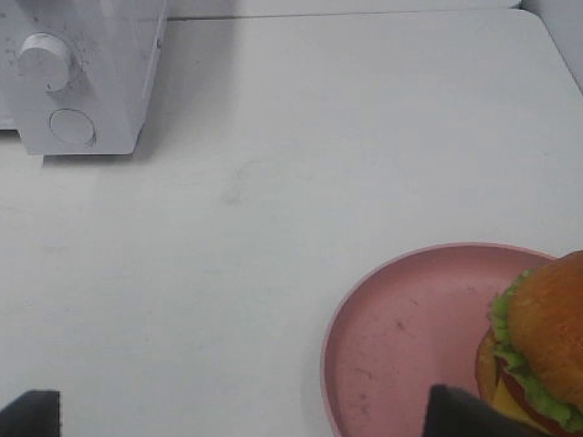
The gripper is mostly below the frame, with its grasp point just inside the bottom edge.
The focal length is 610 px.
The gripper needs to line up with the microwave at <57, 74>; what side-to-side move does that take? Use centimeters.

left 12 centimeters

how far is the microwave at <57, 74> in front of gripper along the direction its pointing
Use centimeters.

37 centimeters

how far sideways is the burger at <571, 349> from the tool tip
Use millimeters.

right 145 millimeters

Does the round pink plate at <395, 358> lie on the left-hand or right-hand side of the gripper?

right

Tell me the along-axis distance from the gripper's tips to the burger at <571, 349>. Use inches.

5 inches

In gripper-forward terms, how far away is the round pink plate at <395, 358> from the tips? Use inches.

9 inches

